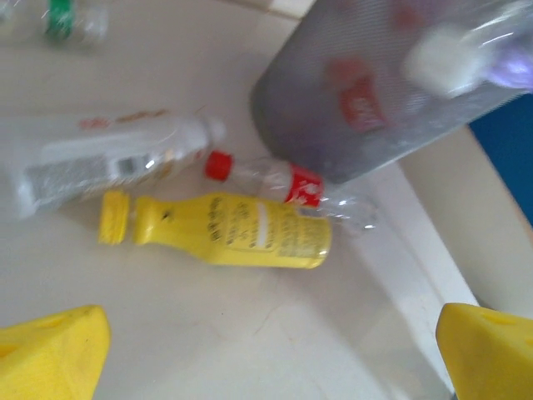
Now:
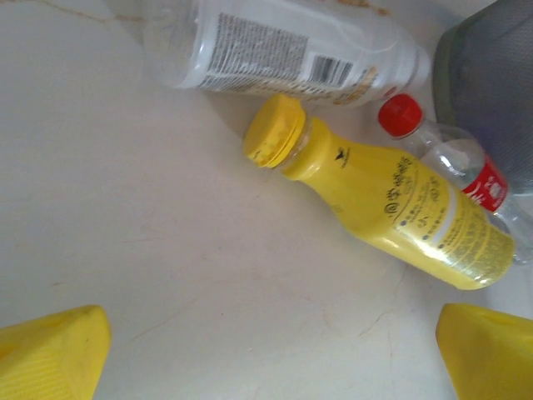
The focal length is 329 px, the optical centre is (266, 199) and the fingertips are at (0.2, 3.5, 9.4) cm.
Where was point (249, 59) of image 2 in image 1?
[65, 182]
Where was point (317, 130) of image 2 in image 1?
[141, 205]
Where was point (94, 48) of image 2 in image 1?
out of view
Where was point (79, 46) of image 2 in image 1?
out of view
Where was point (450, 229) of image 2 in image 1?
[267, 232]
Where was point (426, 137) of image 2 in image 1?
[244, 173]
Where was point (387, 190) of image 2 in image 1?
[207, 225]
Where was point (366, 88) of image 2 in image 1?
[171, 163]
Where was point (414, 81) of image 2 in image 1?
[215, 140]
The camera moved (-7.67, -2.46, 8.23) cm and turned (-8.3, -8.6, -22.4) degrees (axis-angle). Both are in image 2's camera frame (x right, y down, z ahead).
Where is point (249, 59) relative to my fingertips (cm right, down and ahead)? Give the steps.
In image 1: (65, 182)
Lens distortion: small
With the camera's turn undone = (65, 182) rotated by (8.3, 8.6, 22.4) degrees = (150, 74)
Parallax in x = 150 − 249 = -99 px
Pixels from centre = 150 − 266 = -116 px
Depth = (focal length × move right − pixels from centre × move ahead) ÷ parallax = (329 × (-7.67) − (-116) × 8.23) ÷ (-99) = (-2523.43 − (-954.68)) ÷ (-99) = -1568.75 ÷ (-99) = 15.8 cm
Right of the camera = (x − centre x) × depth ÷ focal length = (249 − 266) × 15.8 ÷ 329 = -0.8 cm
Down from the camera = (y − centre y) × depth ÷ focal length = (59 − 199) × 15.8 ÷ 329 = -6.7 cm
From the fingertips = (right, down, depth) − fingertips = (-0.8, -6.7, 15.8) − (0.2, 3.5, 9.4) = (-1.0, -10.2, 6.4) cm
Between the fingers? no
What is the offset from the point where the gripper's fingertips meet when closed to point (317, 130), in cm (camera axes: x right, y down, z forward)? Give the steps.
In image 1: (141, 205)
Lens distortion: small
With the camera's turn undone = (141, 205) rotated by (8.3, 8.6, 22.4) degrees = (208, 121)
Parallax in x = 208 − 317 = -109 px
Pixels from centre = 208 − 266 = -58 px
Depth = (focal length × move right − pixels from centre × move ahead) ÷ parallax = (329 × (-7.67) − (-58) × 8.23) ÷ (-109) = (-2523.43 − (-477.34)) ÷ (-109) = -2046.09 ÷ (-109) = 18.8 cm
Right of the camera = (x − centre x) × depth ÷ focal length = (317 − 266) × 18.8 ÷ 329 = 2.9 cm
Down from the camera = (y − centre y) × depth ÷ focal length = (130 − 199) × 18.8 ÷ 329 = -3.9 cm
From the fingertips = (right, down, depth) − fingertips = (2.9, -3.9, 18.8) − (0.2, 3.5, 9.4) = (2.7, -7.4, 9.4) cm
Between the fingers? no
